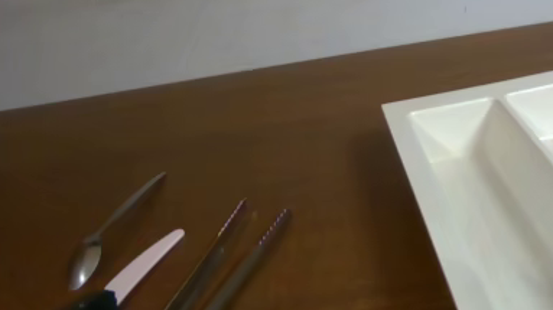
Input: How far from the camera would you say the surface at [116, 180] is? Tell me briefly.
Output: Close to 48.5 centimetres.
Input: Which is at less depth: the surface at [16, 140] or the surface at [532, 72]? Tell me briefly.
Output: Looks like the surface at [532, 72].
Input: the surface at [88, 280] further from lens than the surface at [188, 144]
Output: No
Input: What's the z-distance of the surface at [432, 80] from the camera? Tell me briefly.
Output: Close to 50.3 centimetres.
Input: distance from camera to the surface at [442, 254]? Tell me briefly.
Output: Looks like 24.1 centimetres.
